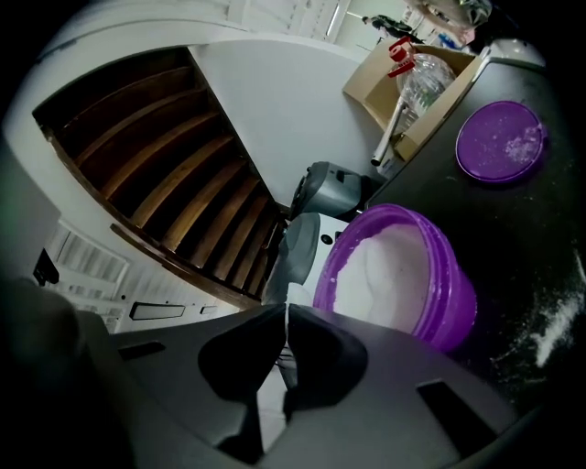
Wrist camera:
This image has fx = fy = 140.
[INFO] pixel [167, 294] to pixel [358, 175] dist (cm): 299
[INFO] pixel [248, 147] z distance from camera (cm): 127
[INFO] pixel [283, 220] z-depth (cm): 211
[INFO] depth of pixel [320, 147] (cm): 113
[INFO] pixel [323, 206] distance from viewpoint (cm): 95
